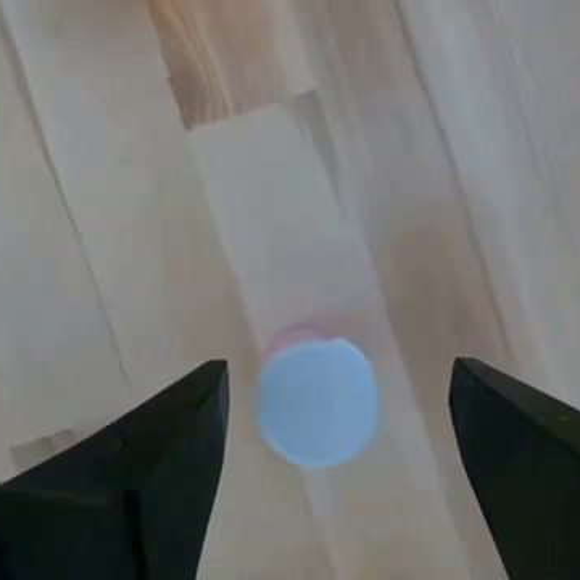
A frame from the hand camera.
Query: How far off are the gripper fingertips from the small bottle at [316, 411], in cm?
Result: 0.8
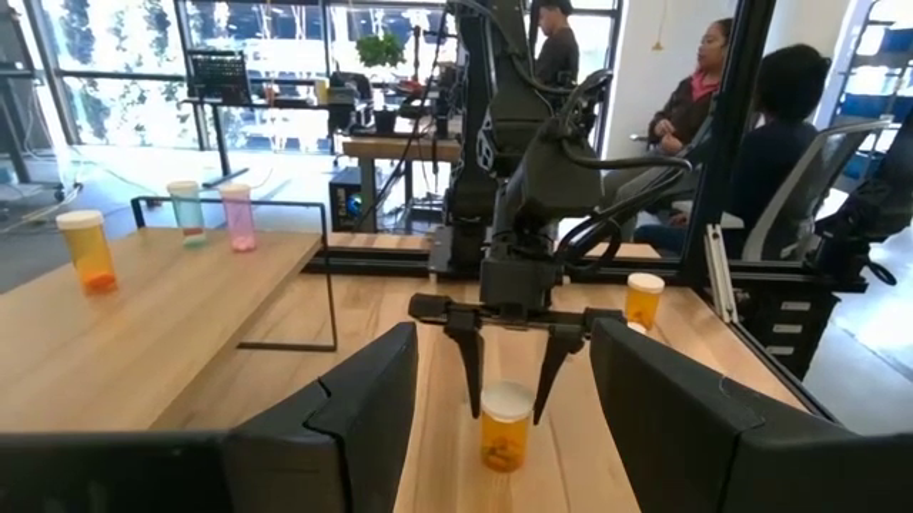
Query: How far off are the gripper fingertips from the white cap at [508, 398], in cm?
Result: 29.4
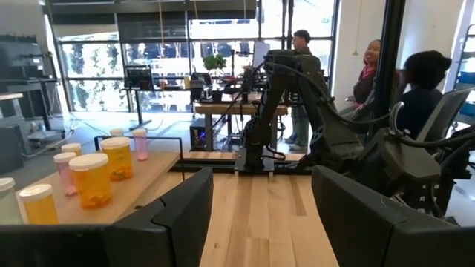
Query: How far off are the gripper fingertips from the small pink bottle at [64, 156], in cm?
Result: 35.8
